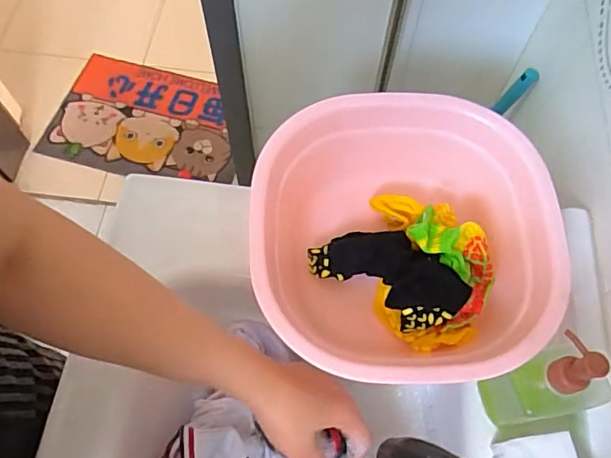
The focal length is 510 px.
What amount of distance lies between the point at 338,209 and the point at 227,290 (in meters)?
0.149

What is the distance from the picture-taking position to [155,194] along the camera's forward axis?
1.882ft

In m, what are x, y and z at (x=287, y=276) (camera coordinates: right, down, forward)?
(-0.018, 0.049, 0.520)

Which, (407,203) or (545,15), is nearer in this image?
(407,203)

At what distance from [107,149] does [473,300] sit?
135.6 cm

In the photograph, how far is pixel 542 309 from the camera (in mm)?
424

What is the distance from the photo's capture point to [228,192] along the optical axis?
0.570 metres

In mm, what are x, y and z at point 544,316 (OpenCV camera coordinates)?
(199, 73, 417)

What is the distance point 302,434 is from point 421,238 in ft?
0.660

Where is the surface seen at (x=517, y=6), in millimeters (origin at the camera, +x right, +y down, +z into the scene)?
(304, -319, 720)

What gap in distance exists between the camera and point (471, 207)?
553 millimetres

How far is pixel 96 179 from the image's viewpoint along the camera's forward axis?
154.5cm

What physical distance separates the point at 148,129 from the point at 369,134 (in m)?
1.200

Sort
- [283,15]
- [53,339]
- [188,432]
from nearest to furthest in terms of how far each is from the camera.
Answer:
1. [53,339]
2. [188,432]
3. [283,15]

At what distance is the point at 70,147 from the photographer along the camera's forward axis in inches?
61.83

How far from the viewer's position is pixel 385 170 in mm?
561

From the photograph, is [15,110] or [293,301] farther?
[15,110]

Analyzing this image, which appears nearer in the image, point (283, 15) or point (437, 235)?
point (437, 235)

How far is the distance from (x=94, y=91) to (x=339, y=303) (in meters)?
1.458

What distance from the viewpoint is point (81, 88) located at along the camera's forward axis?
66.27 inches

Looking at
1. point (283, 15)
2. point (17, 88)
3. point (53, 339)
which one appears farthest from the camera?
point (17, 88)

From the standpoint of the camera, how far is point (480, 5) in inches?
29.00

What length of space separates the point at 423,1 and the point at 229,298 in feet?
1.737
